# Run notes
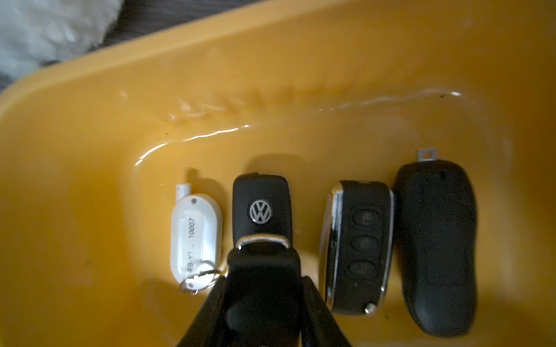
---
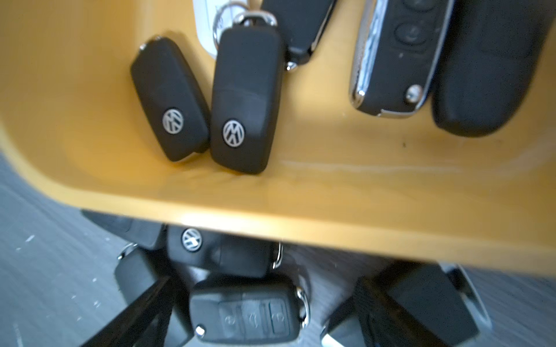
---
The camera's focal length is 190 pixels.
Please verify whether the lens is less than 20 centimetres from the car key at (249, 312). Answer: Yes.
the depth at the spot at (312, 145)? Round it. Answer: 10 centimetres.
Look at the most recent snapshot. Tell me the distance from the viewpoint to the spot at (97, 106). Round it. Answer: 9 centimetres.
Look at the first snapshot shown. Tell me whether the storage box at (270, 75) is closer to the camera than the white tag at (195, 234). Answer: Yes.
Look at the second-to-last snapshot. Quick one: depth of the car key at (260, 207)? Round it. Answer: 10 centimetres.
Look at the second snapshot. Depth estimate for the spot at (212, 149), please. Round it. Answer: 9 centimetres.
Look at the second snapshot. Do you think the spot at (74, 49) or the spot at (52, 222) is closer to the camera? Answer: The spot at (74, 49).
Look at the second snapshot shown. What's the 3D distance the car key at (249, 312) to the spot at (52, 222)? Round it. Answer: 18 centimetres.
